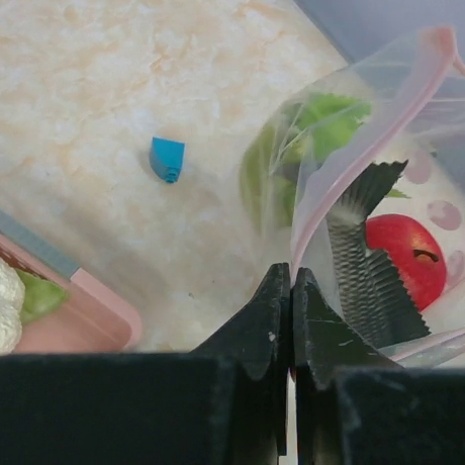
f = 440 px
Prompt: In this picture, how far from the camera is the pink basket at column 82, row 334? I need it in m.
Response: Around 0.371 m

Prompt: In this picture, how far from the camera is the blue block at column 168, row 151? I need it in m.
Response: Around 0.426 m

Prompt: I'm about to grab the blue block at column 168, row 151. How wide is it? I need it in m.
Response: Around 0.033 m

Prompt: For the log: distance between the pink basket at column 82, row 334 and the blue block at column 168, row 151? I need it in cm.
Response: Around 18.4 cm

